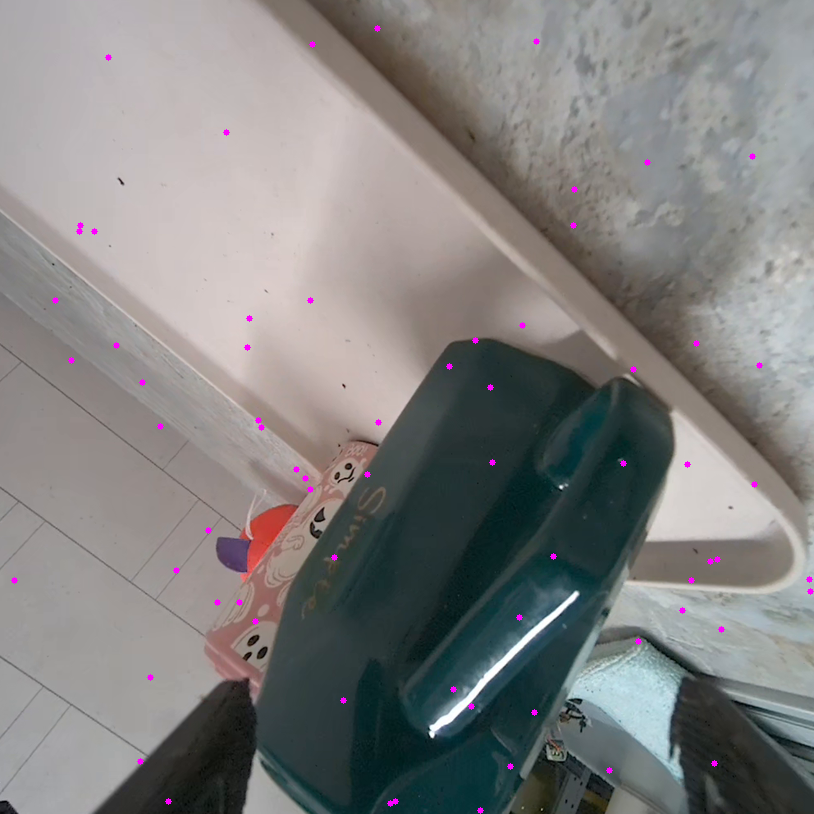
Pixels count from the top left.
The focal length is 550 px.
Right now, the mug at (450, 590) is 3.1 centimeters from the gripper tips.
